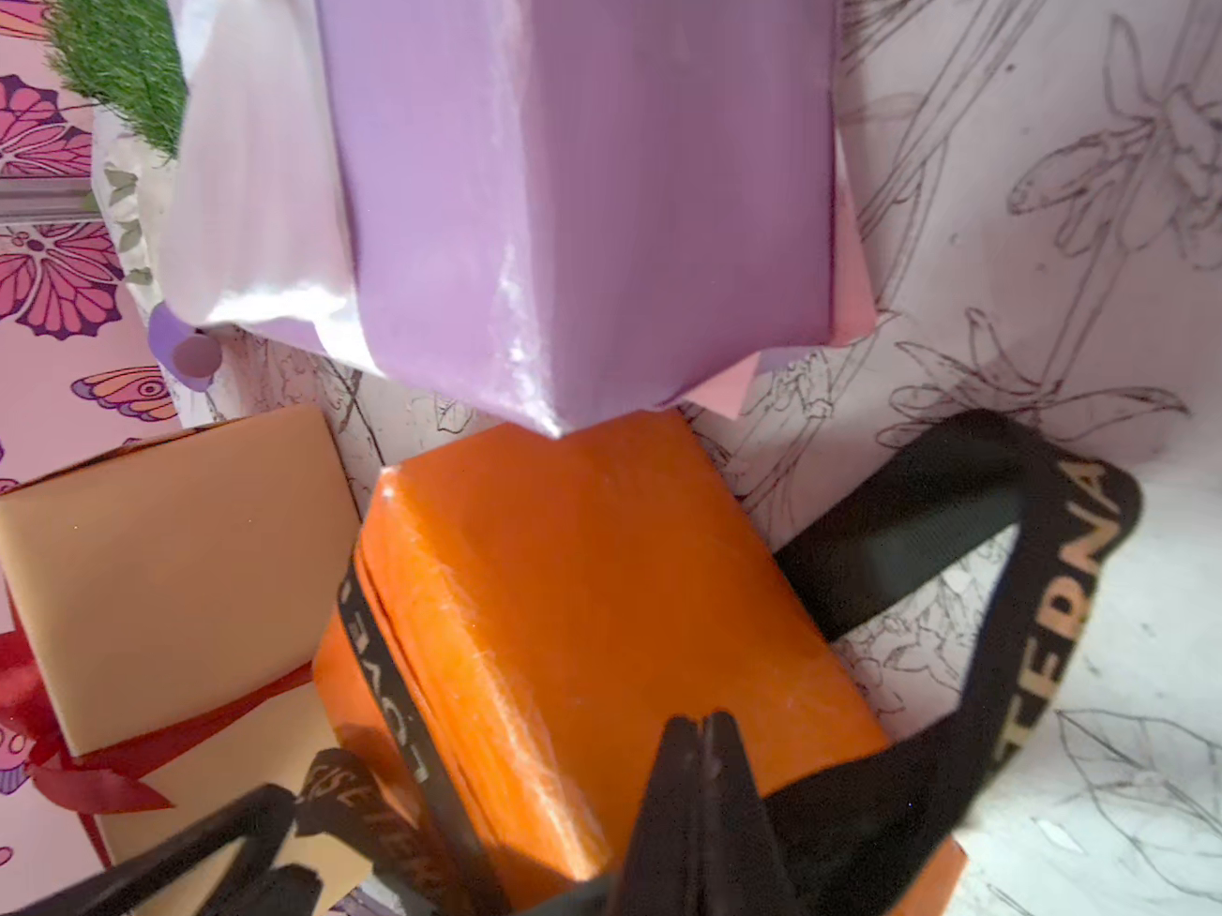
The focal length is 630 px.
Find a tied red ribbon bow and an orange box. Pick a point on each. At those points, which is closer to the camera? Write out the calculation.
Tied red ribbon bow: at (89, 786), depth ≈ 27.5 cm
Orange box: at (583, 602), depth ≈ 12.8 cm
Depths: 12.8 < 27.5
Closer: orange box
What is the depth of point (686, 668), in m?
0.132
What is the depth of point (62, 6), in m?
0.349
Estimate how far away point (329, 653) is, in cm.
17.9
